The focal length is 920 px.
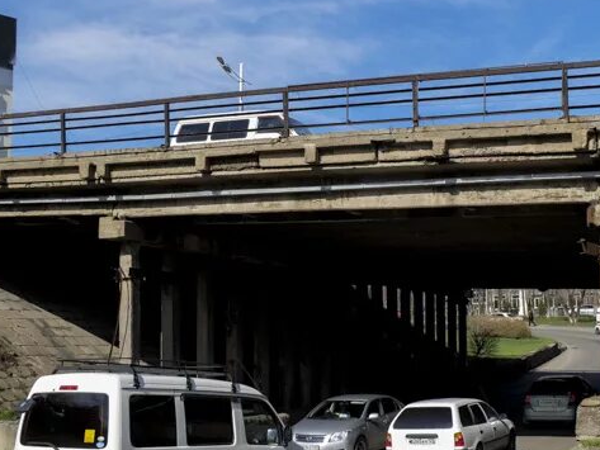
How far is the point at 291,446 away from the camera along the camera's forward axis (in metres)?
11.7

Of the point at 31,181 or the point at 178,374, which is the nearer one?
the point at 178,374

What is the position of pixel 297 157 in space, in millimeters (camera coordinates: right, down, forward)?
(-29, -1556, 21796)

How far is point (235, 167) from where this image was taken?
2271cm

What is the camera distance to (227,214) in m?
23.9

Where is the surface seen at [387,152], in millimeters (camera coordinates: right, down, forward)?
(1989, -1633, 20881)

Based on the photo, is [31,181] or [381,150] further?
[31,181]

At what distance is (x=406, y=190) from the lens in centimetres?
2141

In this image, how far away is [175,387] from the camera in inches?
401

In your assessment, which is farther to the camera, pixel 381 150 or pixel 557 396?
pixel 557 396

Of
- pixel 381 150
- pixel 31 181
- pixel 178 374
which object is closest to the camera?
pixel 178 374

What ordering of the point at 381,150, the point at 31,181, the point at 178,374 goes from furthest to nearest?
the point at 31,181 → the point at 381,150 → the point at 178,374

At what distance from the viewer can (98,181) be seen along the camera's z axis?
79.5 feet

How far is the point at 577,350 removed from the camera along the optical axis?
240ft

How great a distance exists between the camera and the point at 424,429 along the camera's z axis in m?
17.4

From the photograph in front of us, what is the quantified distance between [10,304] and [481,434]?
48.5 feet

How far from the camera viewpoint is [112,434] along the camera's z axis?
30.6 feet

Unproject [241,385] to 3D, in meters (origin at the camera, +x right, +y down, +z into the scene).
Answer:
(-0.69, 1.95, 11.27)

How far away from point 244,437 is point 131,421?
6.02 feet

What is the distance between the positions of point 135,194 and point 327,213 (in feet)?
17.0

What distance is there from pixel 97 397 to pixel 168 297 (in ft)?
56.8

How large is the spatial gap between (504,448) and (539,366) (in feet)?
140

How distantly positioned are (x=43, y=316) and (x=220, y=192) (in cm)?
724
